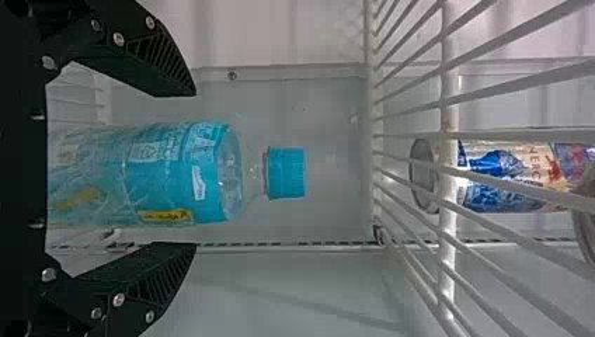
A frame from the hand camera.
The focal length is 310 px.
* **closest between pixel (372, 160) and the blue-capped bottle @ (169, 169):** The blue-capped bottle @ (169, 169).
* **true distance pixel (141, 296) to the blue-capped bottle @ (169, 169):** 5.9 centimeters.
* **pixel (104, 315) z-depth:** 10.4 centimeters.
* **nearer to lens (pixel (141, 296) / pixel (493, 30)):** Pixel (141, 296).
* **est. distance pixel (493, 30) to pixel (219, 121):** 30.0 centimeters.
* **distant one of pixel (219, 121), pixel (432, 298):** Pixel (219, 121).
